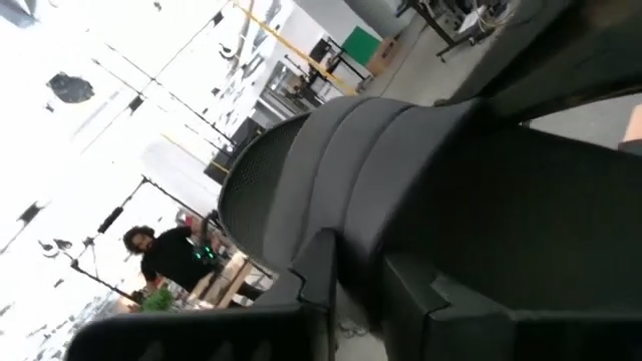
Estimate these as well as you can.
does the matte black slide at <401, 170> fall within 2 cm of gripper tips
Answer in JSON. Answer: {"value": false}
